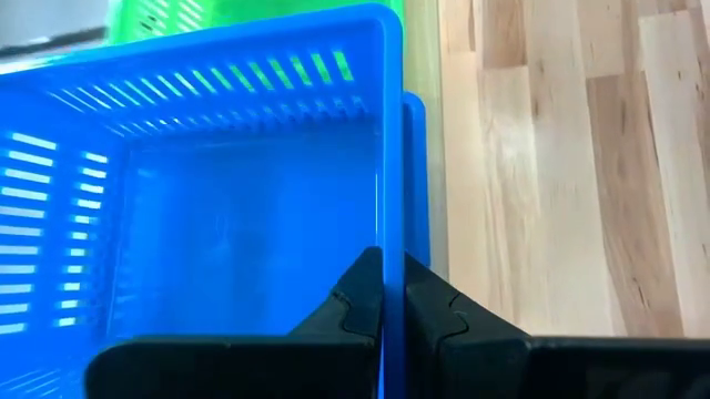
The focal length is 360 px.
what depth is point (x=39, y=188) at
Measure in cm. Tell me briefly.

The camera sees point (x=39, y=188) at a depth of 18.5 cm.

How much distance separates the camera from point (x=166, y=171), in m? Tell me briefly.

Point (x=166, y=171) lies at roughly 0.208 m from the camera.

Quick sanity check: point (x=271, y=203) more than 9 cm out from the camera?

Yes

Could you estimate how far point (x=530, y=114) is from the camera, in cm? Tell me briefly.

Point (x=530, y=114) lies at roughly 31.5 cm from the camera.

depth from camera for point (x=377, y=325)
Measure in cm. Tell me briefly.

Seen from the camera, point (x=377, y=325) lies at a depth of 6.2 cm.

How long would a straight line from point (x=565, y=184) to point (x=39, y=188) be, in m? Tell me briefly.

The Euclidean distance from point (x=565, y=184) to point (x=39, y=188) measures 0.357 m.

